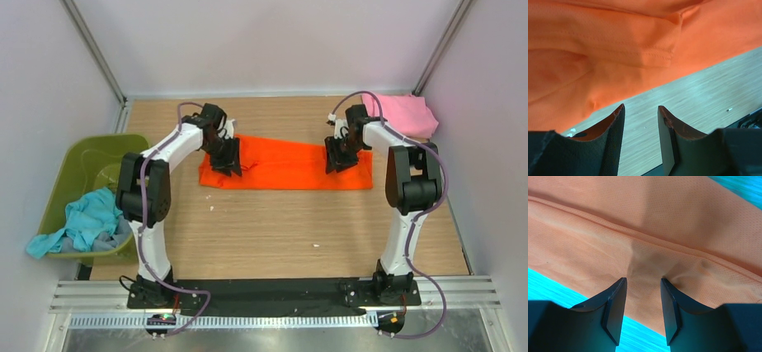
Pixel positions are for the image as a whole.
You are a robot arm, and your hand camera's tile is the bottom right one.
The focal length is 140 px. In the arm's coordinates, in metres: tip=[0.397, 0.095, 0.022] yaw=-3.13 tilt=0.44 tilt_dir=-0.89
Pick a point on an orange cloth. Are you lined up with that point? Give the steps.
Orange cloth: at (656, 223)
Where the gripper would land: (645, 276)
Error right in the image ≈ 0.009 m
Error up in the image ≈ 0.058 m
Image right, in the arm's axes = (cos(yaw), sin(yaw)) = (cos(-3.13), sin(-3.13)) = (-1.000, -0.012)
Image up, in the arm's axes = (-sin(yaw), cos(yaw)) = (0.012, -1.000)
Move = error right × image right + error up × image up = 0.009 × (-1.000, -0.012) + 0.058 × (0.012, -1.000) = (-0.008, -0.058) m
Target = tip + move = (0.397, 0.095) + (-0.008, -0.058) = (0.389, 0.037) m
Distance to move = √((-0.008)² + (-0.058)²) = 0.059 m
Lined up (within 0.02 m)? 0.059 ≥ 0.02, so no
